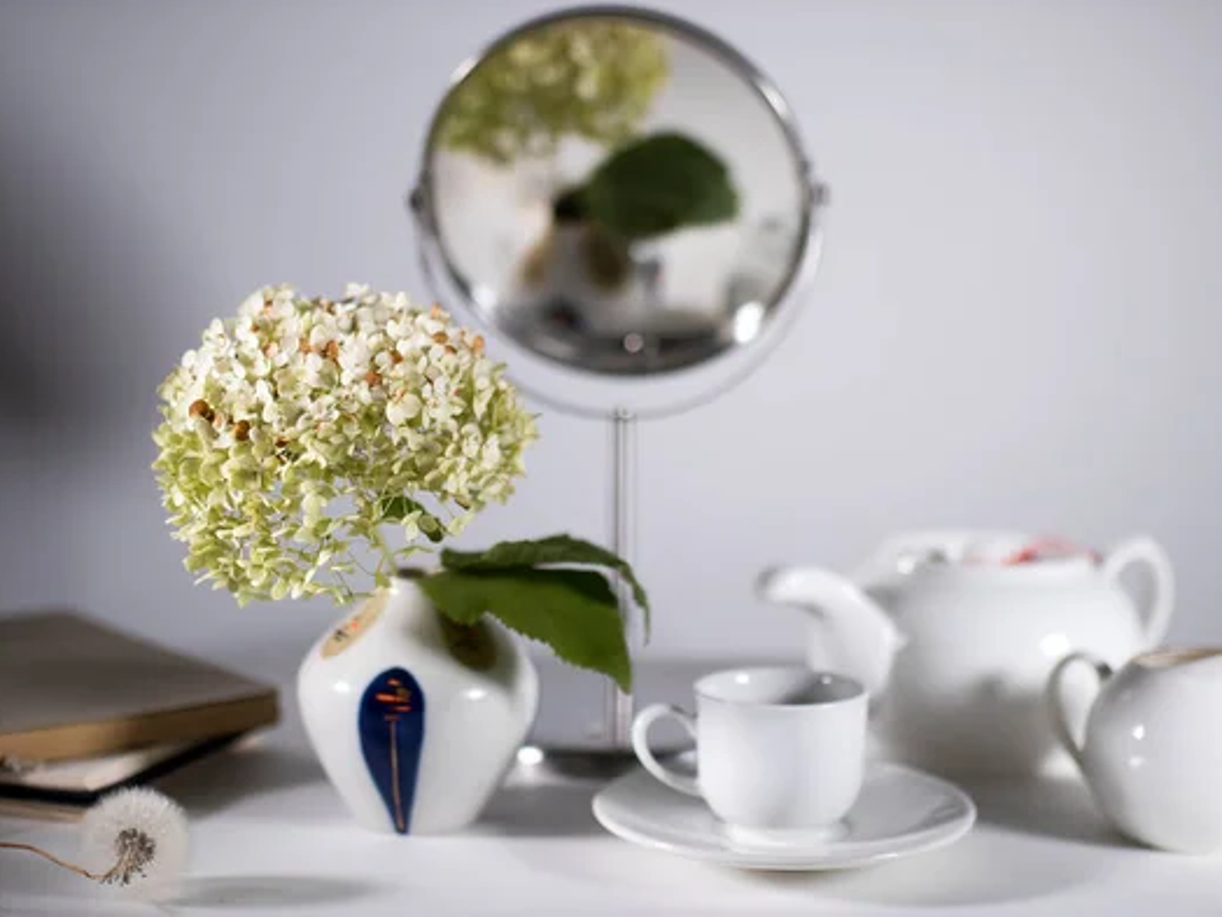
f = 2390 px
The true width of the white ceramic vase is 10 centimeters.
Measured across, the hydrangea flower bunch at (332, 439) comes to 15 centimeters.
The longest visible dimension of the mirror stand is 16 centimeters.
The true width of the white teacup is 9 centimeters.
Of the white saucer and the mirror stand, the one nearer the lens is the white saucer.
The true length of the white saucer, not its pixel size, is 15 centimeters.
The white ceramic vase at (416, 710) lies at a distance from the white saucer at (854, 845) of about 19 centimeters.
